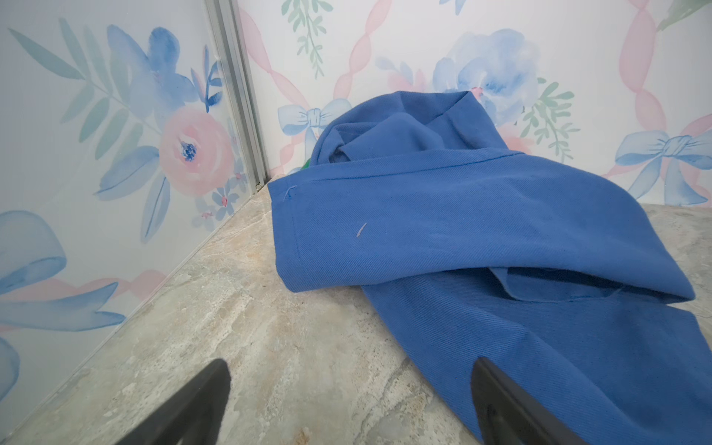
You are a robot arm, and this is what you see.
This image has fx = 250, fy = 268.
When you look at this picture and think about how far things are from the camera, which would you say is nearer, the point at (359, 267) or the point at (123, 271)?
The point at (359, 267) is nearer the lens.
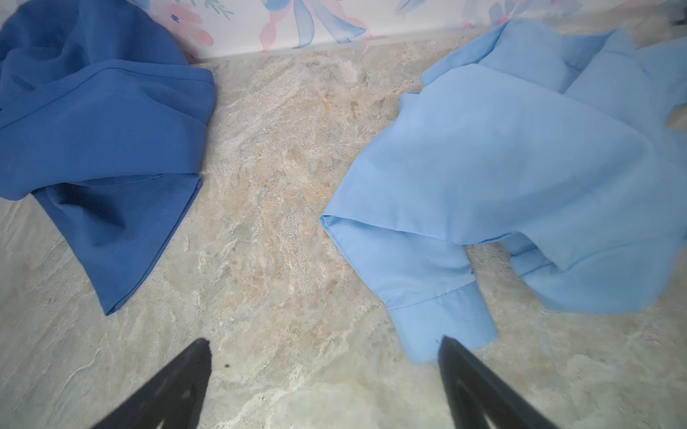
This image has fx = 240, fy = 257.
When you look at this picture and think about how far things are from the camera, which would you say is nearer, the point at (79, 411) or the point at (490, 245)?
The point at (490, 245) is nearer the lens.
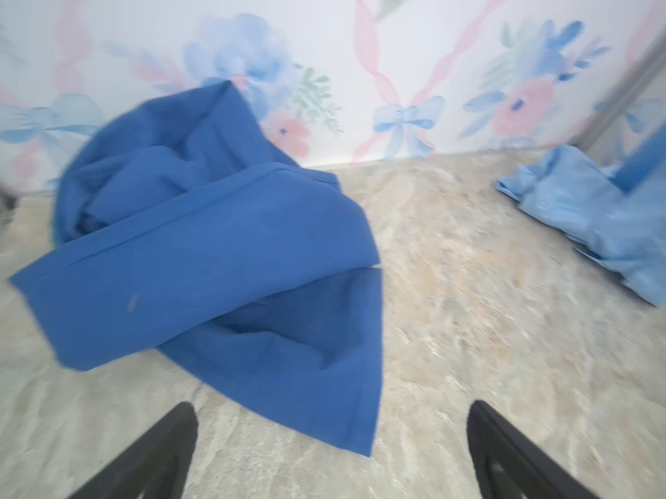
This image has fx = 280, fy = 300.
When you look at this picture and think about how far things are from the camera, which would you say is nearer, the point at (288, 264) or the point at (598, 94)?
The point at (288, 264) is nearer the lens.
